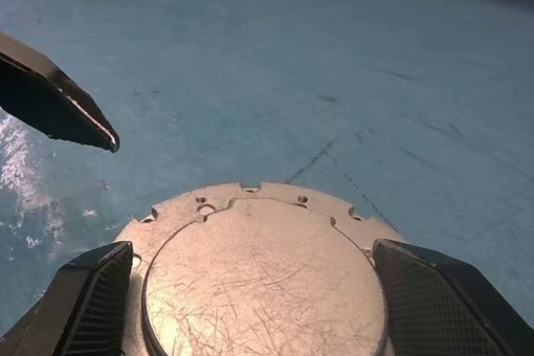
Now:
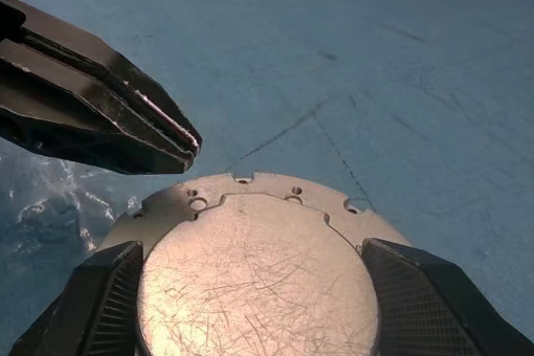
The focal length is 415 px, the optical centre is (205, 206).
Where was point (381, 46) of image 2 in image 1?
[376, 87]
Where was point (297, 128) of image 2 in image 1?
[312, 166]
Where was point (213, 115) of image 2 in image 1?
[228, 160]
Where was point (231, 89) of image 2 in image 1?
[242, 135]
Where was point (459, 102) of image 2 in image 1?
[459, 132]
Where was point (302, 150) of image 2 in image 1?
[320, 187]
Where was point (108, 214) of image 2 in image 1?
hidden
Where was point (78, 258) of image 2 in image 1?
hidden
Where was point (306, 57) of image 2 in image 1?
[307, 101]
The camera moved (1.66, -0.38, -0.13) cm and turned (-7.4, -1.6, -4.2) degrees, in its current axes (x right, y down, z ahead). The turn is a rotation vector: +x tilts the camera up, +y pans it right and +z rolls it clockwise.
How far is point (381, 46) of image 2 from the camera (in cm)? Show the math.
In image 1: (376, 87)
Lens distortion: small
Corrected for the turn = (376, 87) rotated by (7.4, 1.6, 4.2) degrees = (409, 39)
Shift in x = 409 - 381 = 28 px
Pixels from centre = 409 - 205 = 204 px
Depth = (focal length * move right - pixels from centre * move ahead) / shift = (415 * 1.66 - 204 * (-0.13)) / 28 = (688.9 - (-26.52)) / 28 = 715.42 / 28 = 25.6 cm
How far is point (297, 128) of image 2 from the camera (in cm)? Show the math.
In image 1: (312, 166)
Lens distortion: small
Corrected for the turn = (312, 166) rotated by (7.4, 1.6, 4.2) degrees = (331, 119)
Shift in x = 331 - 297 = 34 px
Pixels from centre = 331 - 205 = 126 px
Depth = (focal length * move right - pixels from centre * move ahead) / shift = (415 * 1.66 - 126 * (-0.13)) / 34 = (688.9 - (-16.38)) / 34 = 705.28 / 34 = 20.7 cm
